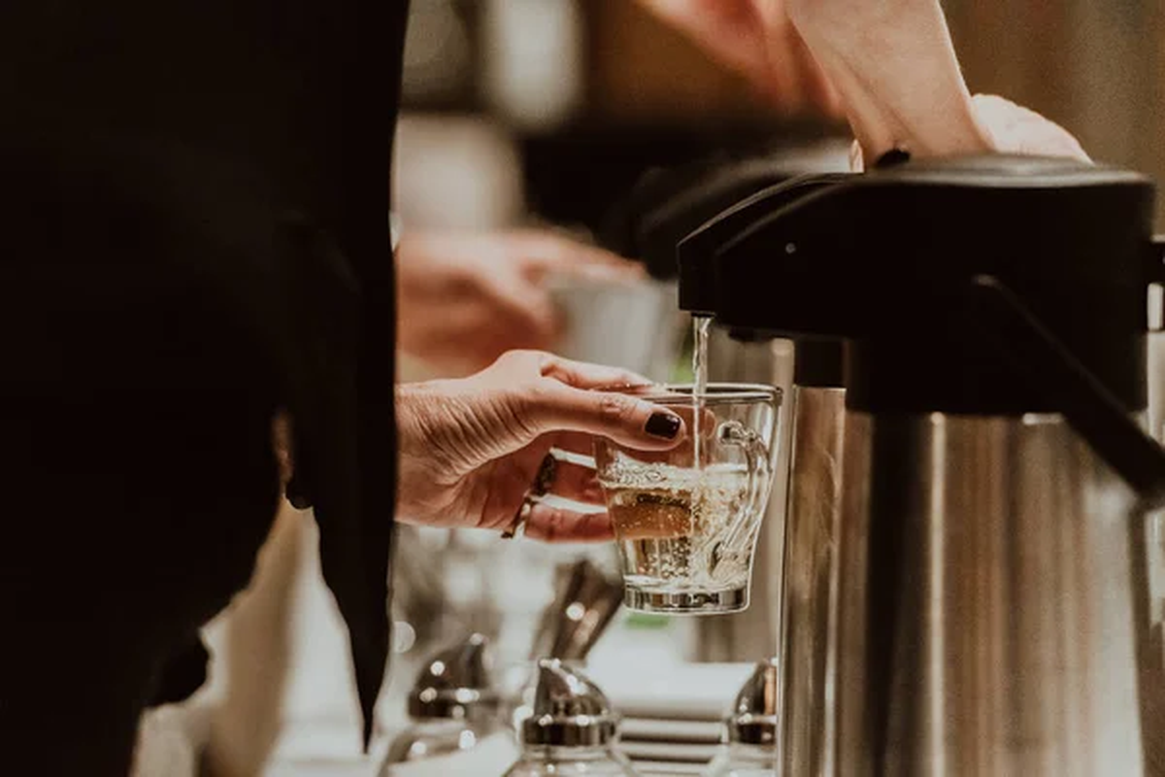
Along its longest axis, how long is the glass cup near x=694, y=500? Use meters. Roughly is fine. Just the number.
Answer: 0.10
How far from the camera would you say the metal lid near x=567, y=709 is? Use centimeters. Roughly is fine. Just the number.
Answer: 129
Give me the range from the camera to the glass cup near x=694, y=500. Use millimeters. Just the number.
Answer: 1183
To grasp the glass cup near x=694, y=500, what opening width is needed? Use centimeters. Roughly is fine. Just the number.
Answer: 7
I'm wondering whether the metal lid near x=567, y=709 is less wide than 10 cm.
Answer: Yes
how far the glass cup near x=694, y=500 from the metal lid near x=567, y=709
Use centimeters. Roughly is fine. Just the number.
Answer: 15
